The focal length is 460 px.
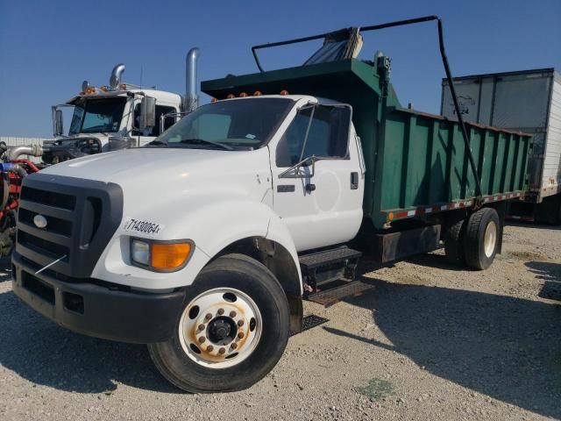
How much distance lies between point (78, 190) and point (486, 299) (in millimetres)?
4845

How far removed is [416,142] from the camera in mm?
5547

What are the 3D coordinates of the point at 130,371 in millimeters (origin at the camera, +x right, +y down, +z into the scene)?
(-1170, 1251, 3615)

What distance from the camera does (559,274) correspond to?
7.00 m

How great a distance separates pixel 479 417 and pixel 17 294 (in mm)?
3432

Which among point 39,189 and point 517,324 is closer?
point 39,189

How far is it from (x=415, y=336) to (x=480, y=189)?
11.9 ft

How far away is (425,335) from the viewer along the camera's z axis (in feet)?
15.0

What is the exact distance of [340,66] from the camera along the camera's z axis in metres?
4.54

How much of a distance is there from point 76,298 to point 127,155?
138 cm

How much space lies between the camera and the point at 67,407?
10.2 ft

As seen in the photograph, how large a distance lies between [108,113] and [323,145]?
19.1 ft

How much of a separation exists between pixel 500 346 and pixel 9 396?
4057 millimetres

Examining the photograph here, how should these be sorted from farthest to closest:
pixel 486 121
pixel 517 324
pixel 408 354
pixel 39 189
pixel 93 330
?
1. pixel 486 121
2. pixel 517 324
3. pixel 408 354
4. pixel 39 189
5. pixel 93 330

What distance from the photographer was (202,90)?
589 cm

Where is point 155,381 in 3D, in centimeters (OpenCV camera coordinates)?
(-93, 128, 348)

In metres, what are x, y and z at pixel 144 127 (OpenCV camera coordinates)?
(-2.28, -1.39, 7.79)

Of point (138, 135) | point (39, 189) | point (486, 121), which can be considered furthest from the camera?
point (486, 121)

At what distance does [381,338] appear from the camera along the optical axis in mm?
4438

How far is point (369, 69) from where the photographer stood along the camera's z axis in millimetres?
4668

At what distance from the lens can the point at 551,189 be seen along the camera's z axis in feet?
37.9

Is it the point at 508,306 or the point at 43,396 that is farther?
the point at 508,306

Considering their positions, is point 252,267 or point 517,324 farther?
point 517,324
